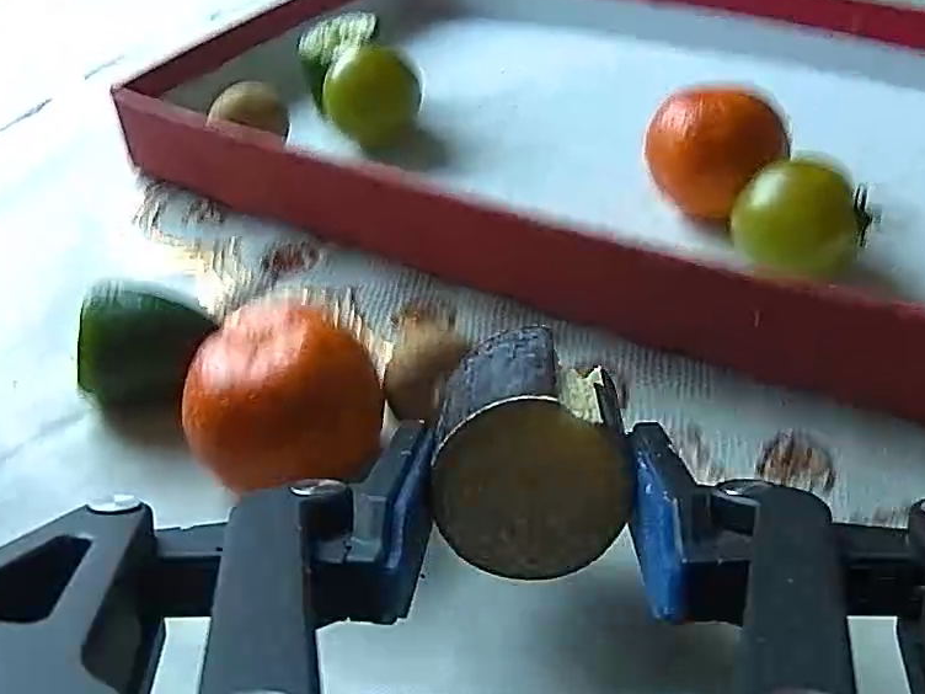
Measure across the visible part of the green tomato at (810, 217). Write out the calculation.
Physical size ≈ 3.4 cm
Opposite edges: (737, 201), (860, 229)
Apparent size = √((860 − 737)² + (229 − 201)²) = 126 px
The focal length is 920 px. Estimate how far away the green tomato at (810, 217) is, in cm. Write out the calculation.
Distance = focal length × physical size ÷ apparent size = 920 × 3.4 ÷ 126 = 24.8 cm
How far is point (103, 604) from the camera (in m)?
0.069
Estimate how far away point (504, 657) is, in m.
0.157
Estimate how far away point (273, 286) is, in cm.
26.1
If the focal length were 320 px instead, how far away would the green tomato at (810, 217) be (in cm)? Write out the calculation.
Distance = focal length × physical size ÷ apparent size = 320 × 3.4 ÷ 126 = 8.6 cm
